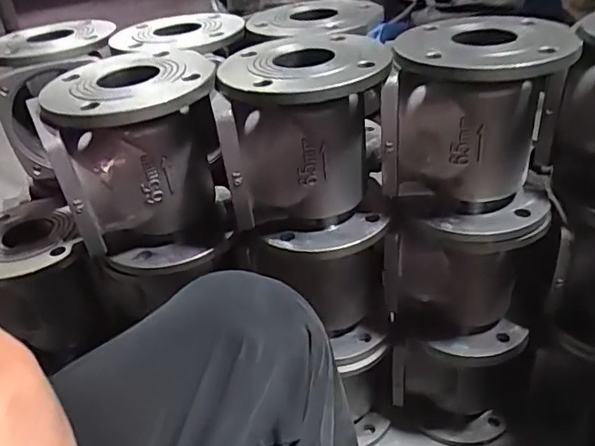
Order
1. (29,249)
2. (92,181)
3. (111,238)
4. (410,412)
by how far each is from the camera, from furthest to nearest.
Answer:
(410,412) → (29,249) → (111,238) → (92,181)

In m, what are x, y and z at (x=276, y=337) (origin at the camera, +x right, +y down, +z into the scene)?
(-0.015, 0.083, 0.384)

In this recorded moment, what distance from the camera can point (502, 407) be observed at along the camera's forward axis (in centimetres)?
83.4

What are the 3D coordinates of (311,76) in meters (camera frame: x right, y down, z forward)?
(0.014, -0.152, 0.541)

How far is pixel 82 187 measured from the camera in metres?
0.536

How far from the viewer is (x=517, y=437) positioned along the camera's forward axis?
816 mm

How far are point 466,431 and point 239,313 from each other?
2.036 ft

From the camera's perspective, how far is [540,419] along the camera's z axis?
79.1 cm

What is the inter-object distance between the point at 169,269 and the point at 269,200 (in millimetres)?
140

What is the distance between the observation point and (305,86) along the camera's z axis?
516 millimetres

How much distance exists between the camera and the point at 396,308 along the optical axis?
0.774 m

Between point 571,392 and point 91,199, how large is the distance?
27.09 inches

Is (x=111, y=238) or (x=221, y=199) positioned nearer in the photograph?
(x=111, y=238)

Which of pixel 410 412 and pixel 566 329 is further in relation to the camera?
pixel 410 412

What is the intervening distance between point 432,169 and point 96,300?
50.2 cm

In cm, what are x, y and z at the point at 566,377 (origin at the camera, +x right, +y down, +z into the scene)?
(38.2, 22.0, 74.4)

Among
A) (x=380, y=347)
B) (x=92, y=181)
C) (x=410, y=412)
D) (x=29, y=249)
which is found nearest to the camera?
(x=92, y=181)

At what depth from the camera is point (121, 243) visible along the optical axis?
60.7 cm

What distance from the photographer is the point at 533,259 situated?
644 mm

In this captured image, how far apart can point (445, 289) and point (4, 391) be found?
0.560 metres

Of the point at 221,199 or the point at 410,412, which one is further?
the point at 410,412

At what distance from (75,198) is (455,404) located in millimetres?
657

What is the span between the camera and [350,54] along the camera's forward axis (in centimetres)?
57.6
